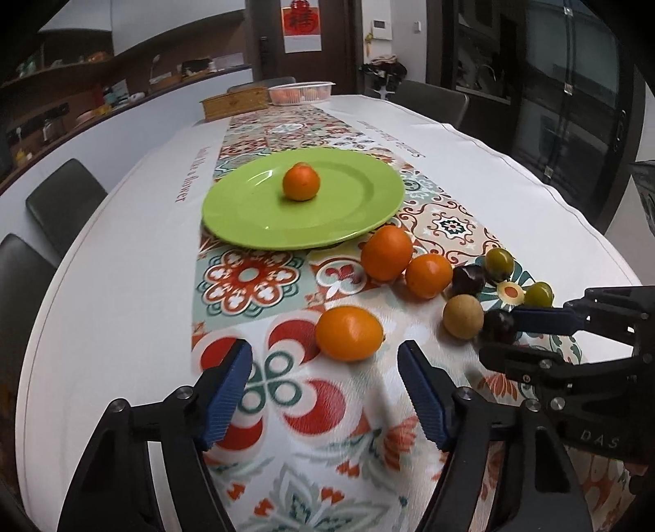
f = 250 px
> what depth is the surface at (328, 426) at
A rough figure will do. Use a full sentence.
The surface at (328, 426) lies at roughly 118 millimeters from the camera.
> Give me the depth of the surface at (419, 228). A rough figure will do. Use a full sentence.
The depth of the surface at (419, 228) is 227 millimeters.
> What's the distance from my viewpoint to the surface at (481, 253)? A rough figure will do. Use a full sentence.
The surface at (481, 253) has a depth from the camera of 200 millimeters.
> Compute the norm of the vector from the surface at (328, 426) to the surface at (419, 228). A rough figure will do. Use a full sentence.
The distance from the surface at (328, 426) to the surface at (419, 228) is 189 millimeters.
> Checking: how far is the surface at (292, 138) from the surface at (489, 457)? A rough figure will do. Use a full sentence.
The vector from the surface at (292, 138) to the surface at (489, 457) has a length of 541 millimeters.
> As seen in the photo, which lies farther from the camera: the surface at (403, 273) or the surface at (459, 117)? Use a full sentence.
When the surface at (403, 273) and the surface at (459, 117) are compared by camera distance, the farther is the surface at (459, 117).
